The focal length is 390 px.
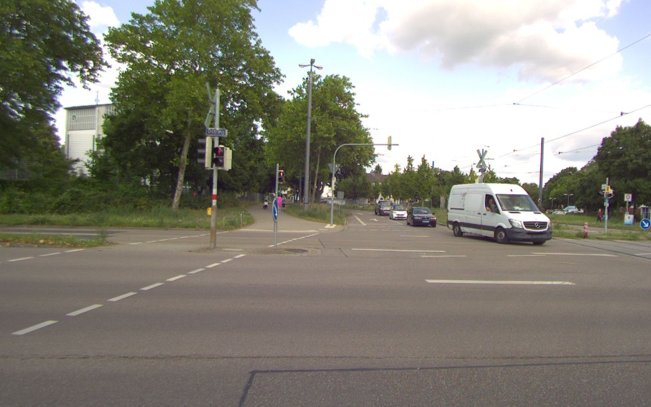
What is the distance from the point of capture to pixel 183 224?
18838 millimetres

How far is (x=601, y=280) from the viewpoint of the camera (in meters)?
7.57

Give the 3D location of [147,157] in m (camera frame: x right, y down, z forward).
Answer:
(-12.73, -3.18, 28.61)

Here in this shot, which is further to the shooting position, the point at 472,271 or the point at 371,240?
the point at 371,240

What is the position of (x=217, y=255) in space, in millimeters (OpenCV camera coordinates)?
(-2573, 1196, 9499)

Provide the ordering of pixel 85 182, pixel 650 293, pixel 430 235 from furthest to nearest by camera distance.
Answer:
pixel 85 182
pixel 430 235
pixel 650 293

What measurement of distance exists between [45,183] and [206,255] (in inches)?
972

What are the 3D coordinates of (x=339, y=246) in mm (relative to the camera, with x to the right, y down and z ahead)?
(452, 1249, 11994)

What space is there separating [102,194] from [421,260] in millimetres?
23153

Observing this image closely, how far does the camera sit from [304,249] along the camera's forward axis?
10.9 metres

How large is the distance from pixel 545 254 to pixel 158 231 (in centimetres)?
1411

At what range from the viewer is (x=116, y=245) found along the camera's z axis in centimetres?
1050

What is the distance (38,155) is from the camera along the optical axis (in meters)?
28.1

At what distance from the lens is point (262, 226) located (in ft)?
66.3

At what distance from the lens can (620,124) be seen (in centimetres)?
4778

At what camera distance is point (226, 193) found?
36.2 m

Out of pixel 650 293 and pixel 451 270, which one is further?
pixel 451 270

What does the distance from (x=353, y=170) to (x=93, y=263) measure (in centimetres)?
6141

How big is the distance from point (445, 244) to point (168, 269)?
9205 mm

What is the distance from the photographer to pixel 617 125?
47330 millimetres

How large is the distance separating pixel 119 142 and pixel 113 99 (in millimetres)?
11730

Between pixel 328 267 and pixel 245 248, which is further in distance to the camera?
pixel 245 248

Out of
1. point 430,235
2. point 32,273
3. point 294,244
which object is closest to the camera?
point 32,273
